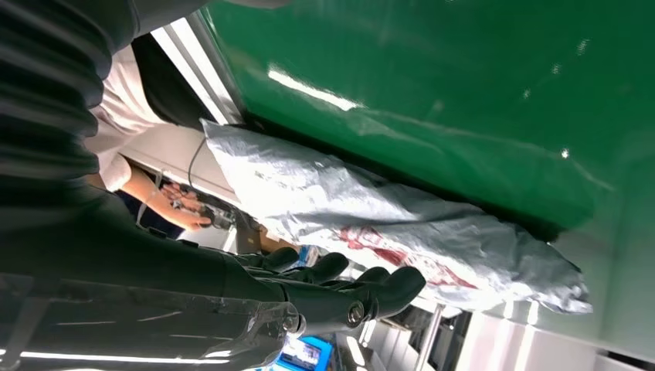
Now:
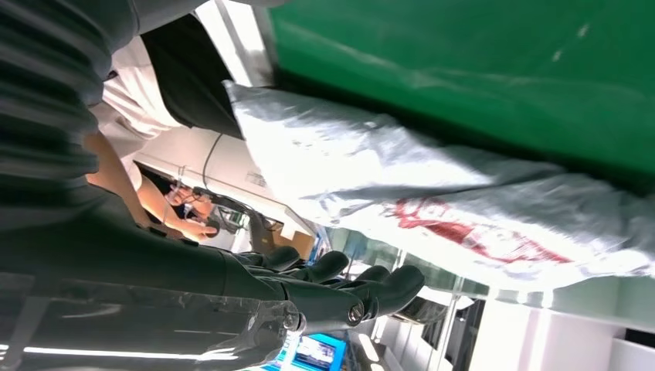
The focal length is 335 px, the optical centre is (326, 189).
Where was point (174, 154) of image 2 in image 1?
[160, 150]
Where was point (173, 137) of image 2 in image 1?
[158, 135]
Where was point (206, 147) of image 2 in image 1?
[192, 146]
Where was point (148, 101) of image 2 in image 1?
[131, 97]
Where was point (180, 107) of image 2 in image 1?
[164, 106]
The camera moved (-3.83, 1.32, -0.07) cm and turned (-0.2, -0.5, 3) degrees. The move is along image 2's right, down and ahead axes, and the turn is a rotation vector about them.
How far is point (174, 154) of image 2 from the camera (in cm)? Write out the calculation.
In image 1: (160, 150)
Lens distortion: small
With the camera's turn undone = (160, 150) rotated by (0.2, 0.5, -3) degrees = (162, 158)
Shift in x = 162 - 174 = -12 px
Pixels from centre = 162 - 326 = -164 px
Depth = (focal length * move right - pixels from centre * move ahead) / shift = (335 * (-3.83) - (-164) * (-0.07)) / (-12) = (-1283.05 - 11.48) / (-12) = -1294.53 / (-12) = 107.9 cm
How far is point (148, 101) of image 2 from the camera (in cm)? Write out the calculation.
In image 1: (131, 97)
Lens distortion: small
With the camera's turn undone = (131, 97) rotated by (0.2, 0.5, -3) degrees = (130, 106)
Shift in x = 130 - 148 = -18 px
Pixels from centre = 130 - 326 = -196 px
Depth = (focal length * move right - pixels from centre * move ahead) / shift = (335 * (-3.83) - (-196) * (-0.07)) / (-18) = (-1283.05 - 13.72) / (-18) = -1296.77 / (-18) = 72.0 cm
